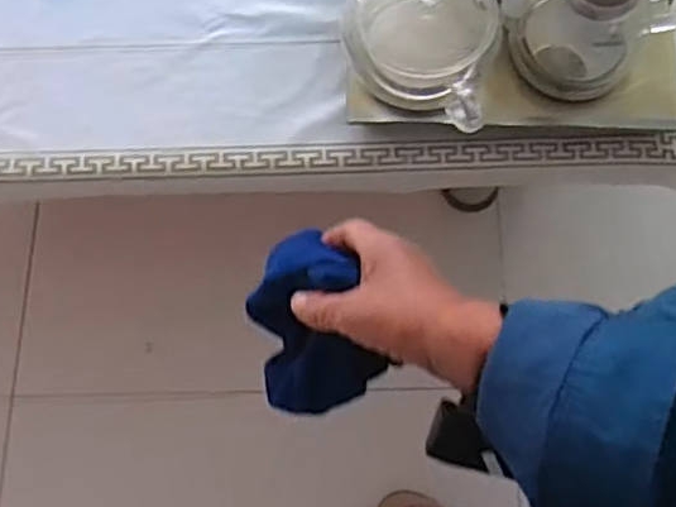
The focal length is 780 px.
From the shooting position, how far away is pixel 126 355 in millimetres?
1344

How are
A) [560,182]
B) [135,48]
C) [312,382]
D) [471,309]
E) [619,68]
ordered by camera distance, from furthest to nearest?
[560,182], [135,48], [619,68], [312,382], [471,309]

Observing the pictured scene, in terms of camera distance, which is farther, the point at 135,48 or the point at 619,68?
the point at 135,48

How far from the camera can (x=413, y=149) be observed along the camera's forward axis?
86.7cm

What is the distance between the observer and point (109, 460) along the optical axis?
1344 mm

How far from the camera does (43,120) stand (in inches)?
35.14

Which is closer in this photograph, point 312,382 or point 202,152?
point 312,382

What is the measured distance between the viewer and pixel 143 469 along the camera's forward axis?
1354 mm

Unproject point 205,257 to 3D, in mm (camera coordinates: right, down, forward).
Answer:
(-221, 3, 1337)

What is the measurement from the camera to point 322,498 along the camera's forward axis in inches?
52.78

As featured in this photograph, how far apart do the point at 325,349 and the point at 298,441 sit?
2.900ft

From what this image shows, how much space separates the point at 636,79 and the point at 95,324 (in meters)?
0.936

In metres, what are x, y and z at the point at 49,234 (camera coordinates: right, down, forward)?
(-0.479, -0.036, 1.346)

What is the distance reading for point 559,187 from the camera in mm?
1277

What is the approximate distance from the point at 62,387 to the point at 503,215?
0.770 metres

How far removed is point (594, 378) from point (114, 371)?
1.087 m

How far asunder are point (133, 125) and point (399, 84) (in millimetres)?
306

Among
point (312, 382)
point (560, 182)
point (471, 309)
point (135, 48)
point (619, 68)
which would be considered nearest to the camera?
point (471, 309)

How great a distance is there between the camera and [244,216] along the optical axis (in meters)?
1.325

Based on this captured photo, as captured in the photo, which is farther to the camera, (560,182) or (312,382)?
(560,182)

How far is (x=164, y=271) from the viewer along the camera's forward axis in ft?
4.383

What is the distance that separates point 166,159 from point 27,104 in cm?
17.7

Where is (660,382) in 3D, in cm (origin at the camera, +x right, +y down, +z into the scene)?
(15.0, 6.0, 36.4)
